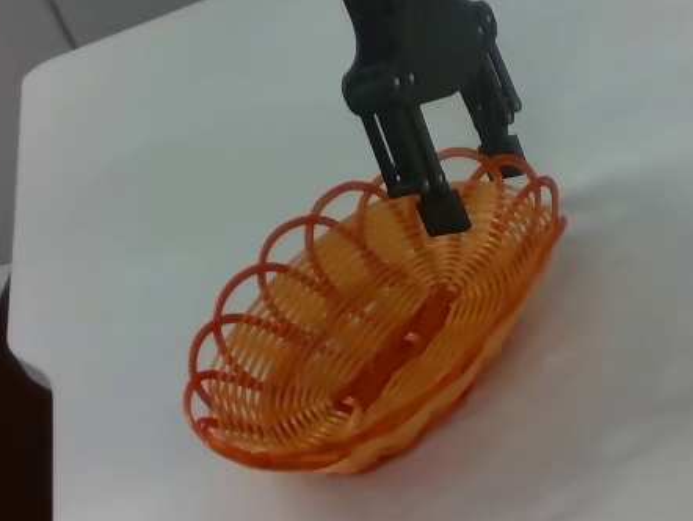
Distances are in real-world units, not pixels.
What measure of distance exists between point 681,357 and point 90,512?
0.232 metres

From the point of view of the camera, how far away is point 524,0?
616mm

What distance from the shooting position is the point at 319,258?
0.417 metres

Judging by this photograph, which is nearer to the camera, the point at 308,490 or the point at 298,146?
the point at 308,490

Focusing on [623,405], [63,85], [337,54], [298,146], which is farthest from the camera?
[63,85]

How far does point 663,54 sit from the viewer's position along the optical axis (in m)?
0.509

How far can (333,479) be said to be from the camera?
0.349 meters

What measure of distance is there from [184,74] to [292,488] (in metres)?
0.415

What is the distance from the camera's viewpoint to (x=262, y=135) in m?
0.580

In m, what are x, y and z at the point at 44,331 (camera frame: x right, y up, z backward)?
(-0.151, -0.036, -0.487)

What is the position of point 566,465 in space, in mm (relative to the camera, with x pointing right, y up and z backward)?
(75, -69, -321)

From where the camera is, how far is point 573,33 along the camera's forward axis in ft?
1.839

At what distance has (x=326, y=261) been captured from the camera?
0.417 meters

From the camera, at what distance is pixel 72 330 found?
1.568ft

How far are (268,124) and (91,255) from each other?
0.445 feet

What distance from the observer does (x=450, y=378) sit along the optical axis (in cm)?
32.6

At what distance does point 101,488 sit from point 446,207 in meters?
0.176

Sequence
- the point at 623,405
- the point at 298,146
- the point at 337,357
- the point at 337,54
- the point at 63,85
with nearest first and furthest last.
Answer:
the point at 623,405
the point at 337,357
the point at 298,146
the point at 337,54
the point at 63,85

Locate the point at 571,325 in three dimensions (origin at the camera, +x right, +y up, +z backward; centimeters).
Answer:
(8.9, -2.6, -37.2)

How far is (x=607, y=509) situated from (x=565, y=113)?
249 millimetres

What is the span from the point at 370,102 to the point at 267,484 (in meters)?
0.147

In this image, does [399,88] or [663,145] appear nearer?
[399,88]

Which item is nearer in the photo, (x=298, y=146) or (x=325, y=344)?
(x=325, y=344)
